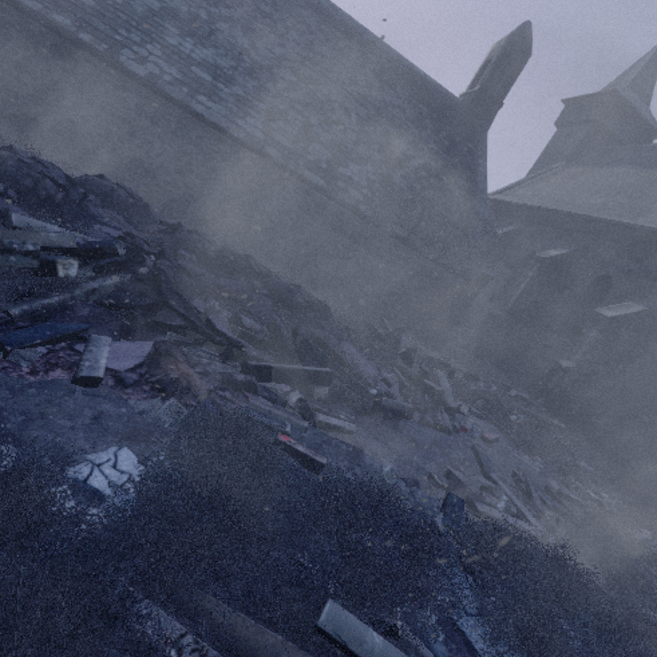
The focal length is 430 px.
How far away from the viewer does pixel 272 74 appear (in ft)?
40.9

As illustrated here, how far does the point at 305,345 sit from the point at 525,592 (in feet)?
13.4

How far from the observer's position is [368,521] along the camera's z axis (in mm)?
4099

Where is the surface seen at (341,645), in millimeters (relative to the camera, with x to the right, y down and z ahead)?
(102, 2018, 2936)

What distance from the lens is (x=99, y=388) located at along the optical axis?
173 inches

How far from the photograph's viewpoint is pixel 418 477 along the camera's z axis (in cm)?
624

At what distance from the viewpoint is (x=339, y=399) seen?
6881 mm

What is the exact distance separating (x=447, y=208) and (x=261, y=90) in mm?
6925

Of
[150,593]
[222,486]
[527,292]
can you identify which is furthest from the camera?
[527,292]

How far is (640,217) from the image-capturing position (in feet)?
44.9

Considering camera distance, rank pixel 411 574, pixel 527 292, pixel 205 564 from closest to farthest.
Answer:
pixel 205 564 < pixel 411 574 < pixel 527 292

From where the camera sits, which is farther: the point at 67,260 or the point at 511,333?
the point at 511,333

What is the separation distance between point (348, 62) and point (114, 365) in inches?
560

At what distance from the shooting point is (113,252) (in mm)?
5766

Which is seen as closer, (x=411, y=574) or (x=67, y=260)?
(x=411, y=574)

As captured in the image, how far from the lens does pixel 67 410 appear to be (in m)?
3.91

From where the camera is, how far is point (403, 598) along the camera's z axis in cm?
387

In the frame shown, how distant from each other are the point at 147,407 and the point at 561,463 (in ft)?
30.6

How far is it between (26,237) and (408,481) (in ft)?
18.2

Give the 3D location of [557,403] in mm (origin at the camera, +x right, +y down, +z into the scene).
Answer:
(6913, 2211, 12650)

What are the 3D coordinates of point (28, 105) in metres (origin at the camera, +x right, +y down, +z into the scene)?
(-7.19, -5.43, 10.43)

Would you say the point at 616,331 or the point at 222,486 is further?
the point at 616,331

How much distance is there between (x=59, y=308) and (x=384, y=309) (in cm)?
984
